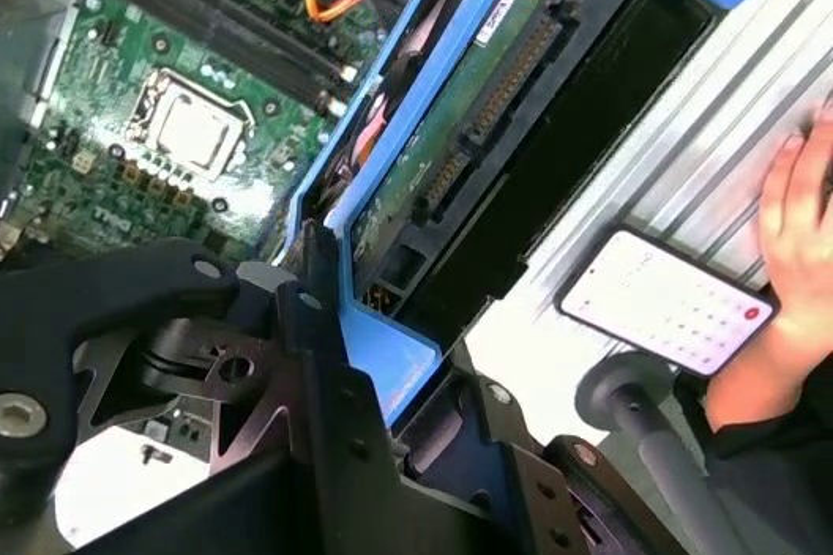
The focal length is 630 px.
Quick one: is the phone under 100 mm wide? Yes.
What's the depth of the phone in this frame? Approx. 468 mm.
